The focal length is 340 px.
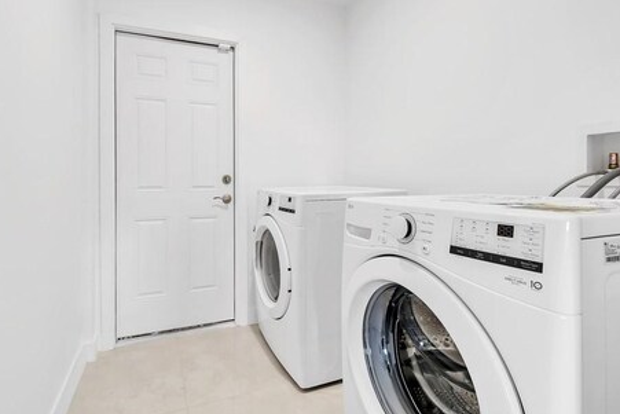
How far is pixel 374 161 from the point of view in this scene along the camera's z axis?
245 cm

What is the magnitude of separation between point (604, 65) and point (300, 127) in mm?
1683

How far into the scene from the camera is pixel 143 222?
215cm

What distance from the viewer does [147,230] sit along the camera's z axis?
216 cm

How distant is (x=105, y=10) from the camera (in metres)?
1.89

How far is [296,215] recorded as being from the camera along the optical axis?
1.68m

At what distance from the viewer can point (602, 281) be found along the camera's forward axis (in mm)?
685

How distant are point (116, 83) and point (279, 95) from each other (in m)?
1.11

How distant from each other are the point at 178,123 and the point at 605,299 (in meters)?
2.17

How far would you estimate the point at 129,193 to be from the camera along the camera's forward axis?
2079mm

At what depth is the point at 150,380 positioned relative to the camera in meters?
1.76

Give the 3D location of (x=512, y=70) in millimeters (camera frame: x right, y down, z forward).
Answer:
(882, -613, 1612)

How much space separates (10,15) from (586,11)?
1.96m

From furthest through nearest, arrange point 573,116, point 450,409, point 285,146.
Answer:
point 285,146, point 573,116, point 450,409

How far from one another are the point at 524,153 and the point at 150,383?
6.81ft

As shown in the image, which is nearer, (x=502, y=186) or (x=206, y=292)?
(x=502, y=186)

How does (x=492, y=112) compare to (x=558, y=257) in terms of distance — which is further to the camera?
(x=492, y=112)

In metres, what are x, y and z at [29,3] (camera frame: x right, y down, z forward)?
(-0.96, -0.69, 1.02)

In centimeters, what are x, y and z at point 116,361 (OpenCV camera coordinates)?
(-112, 88, 193)

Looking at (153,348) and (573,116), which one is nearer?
(573,116)

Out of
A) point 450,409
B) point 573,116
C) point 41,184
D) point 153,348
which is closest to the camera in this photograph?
point 450,409

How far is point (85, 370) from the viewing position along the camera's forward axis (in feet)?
5.97

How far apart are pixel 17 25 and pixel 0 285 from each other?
79cm
